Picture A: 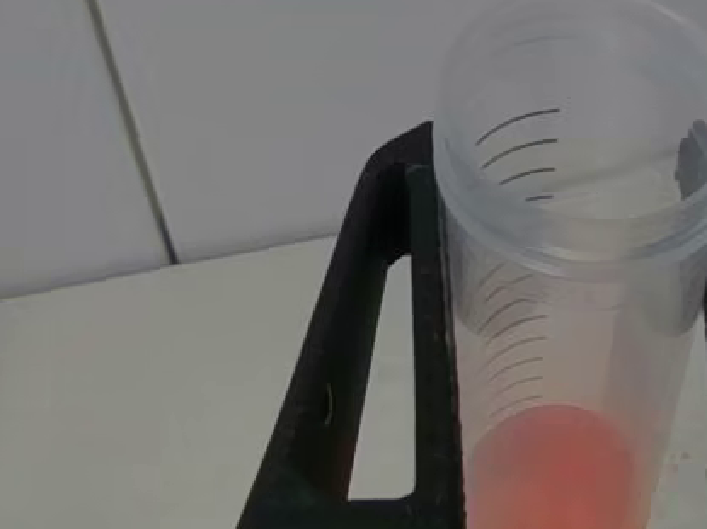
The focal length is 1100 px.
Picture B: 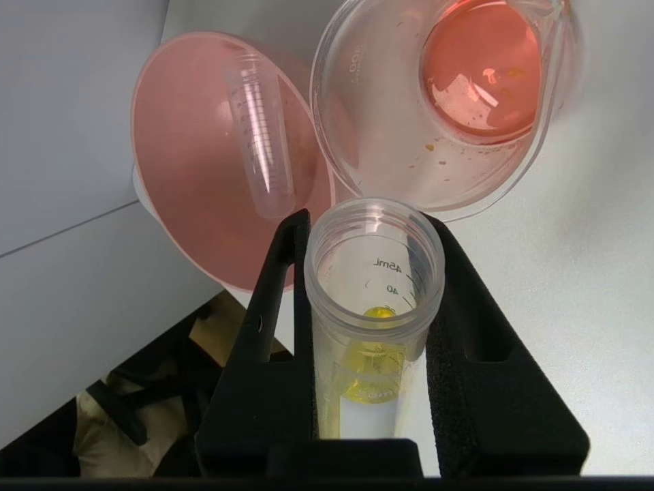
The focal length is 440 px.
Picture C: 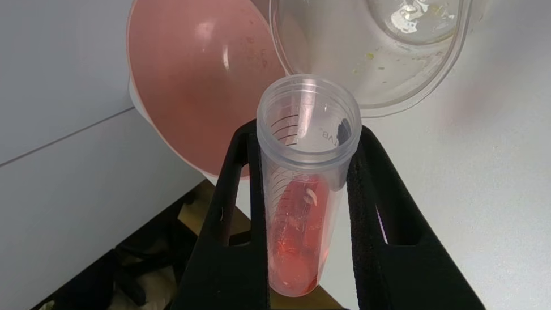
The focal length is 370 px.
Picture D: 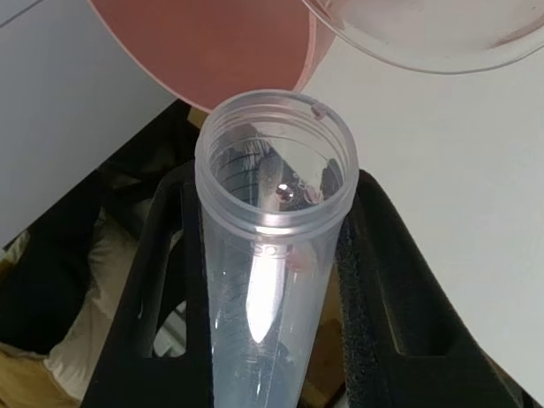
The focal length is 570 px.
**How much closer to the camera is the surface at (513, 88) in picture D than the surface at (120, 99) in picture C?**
17.1cm

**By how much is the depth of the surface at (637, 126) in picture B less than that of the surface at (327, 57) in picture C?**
7.5cm

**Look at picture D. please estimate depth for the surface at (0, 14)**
Around 38.0cm

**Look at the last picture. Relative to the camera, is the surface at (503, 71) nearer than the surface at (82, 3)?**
Yes

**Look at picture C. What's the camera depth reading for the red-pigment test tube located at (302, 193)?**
Around 11.4cm

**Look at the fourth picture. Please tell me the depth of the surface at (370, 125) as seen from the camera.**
Around 33.3cm

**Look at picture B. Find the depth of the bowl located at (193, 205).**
Around 30.6cm

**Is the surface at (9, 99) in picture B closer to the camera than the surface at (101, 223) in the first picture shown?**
Yes

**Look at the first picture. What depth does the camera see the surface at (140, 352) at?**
Around 44.3cm

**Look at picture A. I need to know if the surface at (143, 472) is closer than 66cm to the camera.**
Yes

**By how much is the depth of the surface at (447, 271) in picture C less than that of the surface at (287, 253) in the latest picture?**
3.9cm

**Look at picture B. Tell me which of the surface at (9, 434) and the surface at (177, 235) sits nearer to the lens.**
The surface at (177, 235)

